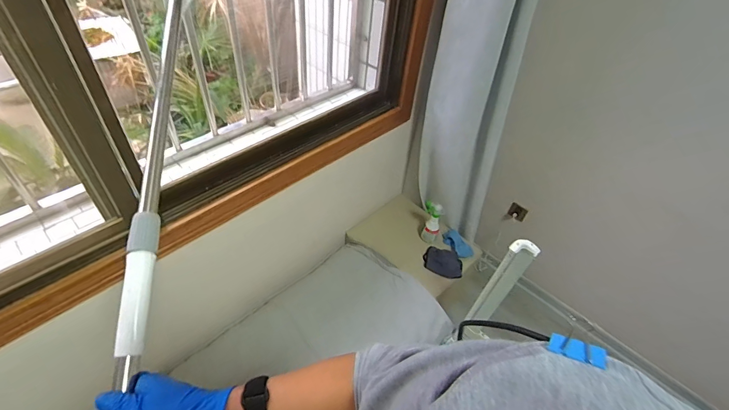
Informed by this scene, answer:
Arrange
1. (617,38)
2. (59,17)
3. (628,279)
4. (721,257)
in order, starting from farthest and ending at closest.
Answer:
1. (628,279)
2. (721,257)
3. (617,38)
4. (59,17)

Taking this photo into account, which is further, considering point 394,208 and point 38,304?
point 394,208

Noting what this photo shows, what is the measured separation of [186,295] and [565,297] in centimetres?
174.7

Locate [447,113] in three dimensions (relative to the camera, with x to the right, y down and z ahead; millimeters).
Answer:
(307, -342, 1382)

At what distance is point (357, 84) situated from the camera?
59.91 inches

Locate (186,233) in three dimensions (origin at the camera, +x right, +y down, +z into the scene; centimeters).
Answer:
(-47.5, 7.7, 99.1)

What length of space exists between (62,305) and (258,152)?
0.598 m

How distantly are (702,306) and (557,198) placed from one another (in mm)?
650

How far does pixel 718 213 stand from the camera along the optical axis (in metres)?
1.156

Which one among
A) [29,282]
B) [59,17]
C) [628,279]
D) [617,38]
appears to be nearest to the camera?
[59,17]

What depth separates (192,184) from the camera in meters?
1.008

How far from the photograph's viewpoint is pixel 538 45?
4.501 ft

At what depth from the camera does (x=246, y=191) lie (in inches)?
43.52

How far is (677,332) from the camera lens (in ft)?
5.115

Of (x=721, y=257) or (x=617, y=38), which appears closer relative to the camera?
(x=617, y=38)

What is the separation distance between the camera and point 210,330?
137.5 cm

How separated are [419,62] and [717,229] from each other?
3.677ft

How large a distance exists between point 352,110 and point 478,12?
48.9 centimetres

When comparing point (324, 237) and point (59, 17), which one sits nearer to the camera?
point (59, 17)

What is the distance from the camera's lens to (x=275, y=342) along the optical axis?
1266 millimetres

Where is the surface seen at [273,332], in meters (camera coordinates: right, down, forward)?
(-0.316, 0.443, 1.293)

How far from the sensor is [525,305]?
80.20 inches

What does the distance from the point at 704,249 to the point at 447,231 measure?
89.9 cm
